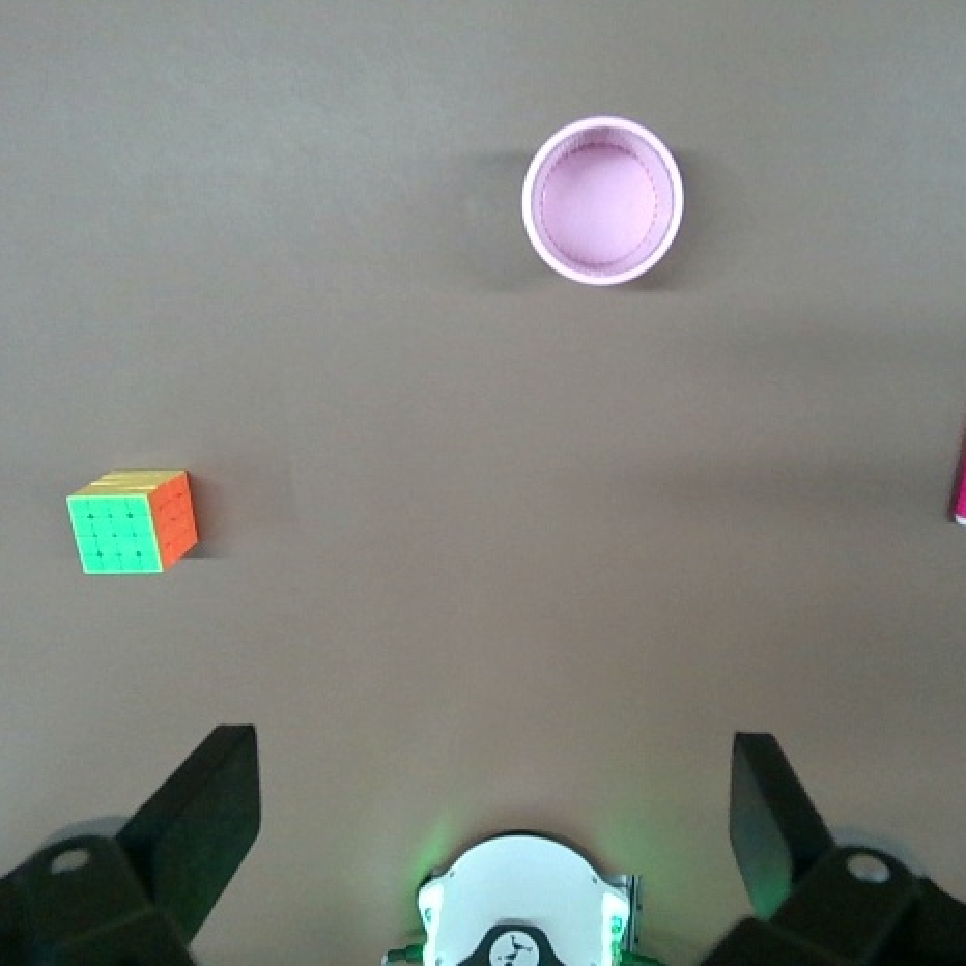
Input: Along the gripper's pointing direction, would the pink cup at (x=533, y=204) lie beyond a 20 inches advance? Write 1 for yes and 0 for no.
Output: 0
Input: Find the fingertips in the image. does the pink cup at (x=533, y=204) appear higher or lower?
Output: higher
